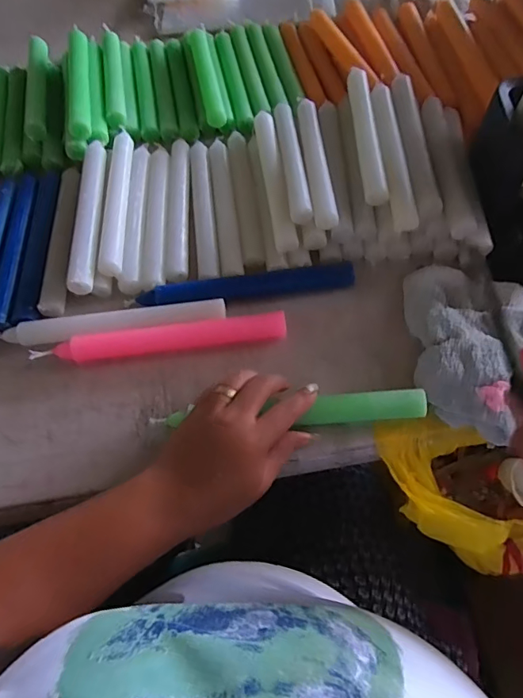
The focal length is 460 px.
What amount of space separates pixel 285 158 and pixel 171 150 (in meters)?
0.146

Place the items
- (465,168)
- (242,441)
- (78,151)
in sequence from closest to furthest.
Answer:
(242,441) → (465,168) → (78,151)

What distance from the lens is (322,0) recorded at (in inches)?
27.28

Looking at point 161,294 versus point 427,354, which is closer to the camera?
point 427,354

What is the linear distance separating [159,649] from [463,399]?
27.5 centimetres

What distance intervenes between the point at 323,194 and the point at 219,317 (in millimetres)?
157

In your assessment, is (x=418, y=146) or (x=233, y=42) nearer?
(x=418, y=146)

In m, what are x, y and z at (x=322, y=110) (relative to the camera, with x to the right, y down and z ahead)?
(0.070, -0.273, 0.523)

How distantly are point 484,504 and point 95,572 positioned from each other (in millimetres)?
398

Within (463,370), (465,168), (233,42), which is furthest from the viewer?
(233,42)

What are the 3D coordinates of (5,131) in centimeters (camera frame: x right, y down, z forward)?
(-30.8, -26.2, 55.0)

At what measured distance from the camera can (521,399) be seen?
0.959ft

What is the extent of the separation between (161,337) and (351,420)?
0.609ft

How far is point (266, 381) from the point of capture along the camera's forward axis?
1.136ft

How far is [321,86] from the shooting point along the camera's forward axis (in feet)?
1.859

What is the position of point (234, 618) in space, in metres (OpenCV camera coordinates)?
(-0.015, 0.149, 0.253)

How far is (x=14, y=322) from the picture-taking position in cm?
42.0

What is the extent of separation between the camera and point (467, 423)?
36.7cm

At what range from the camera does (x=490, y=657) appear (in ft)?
2.042

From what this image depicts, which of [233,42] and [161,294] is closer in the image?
[161,294]

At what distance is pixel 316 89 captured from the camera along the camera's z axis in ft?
1.842

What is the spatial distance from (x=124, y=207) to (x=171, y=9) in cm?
41.6

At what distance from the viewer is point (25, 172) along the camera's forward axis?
0.524 meters
